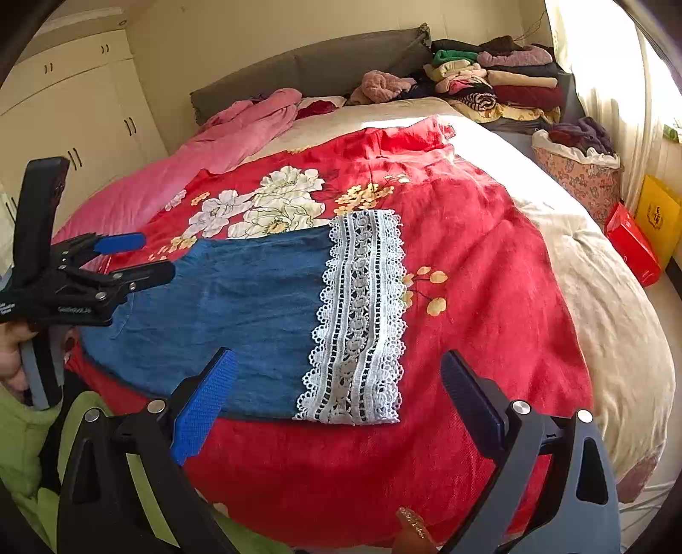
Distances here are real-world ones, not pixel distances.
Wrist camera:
The segment joining the point at 320,72 and the point at 158,166 has a length of 156.6 cm.
From the camera's viewpoint, the farther of the point at 252,181 and the point at 320,72 is the point at 320,72.
The camera sees the point at 533,368 at a depth of 14.0 cm.
Of the point at 214,434 and the point at 556,352, the lower depth value goes to the point at 556,352.
The vector from the point at 373,287 to the point at 533,368 has a length of 14.2 cm.
Between the point at 252,181 and the point at 214,434, the distance is 48.9 cm.
